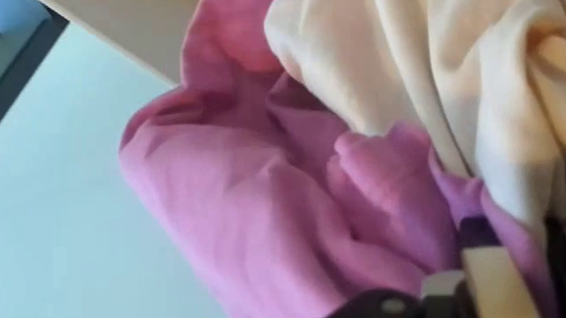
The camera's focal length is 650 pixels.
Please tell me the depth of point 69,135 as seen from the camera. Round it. 5 ft
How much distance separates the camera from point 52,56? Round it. 6 ft
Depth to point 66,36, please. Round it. 6 ft
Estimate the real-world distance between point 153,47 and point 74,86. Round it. 4 ft
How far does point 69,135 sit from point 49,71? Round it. 1 ft
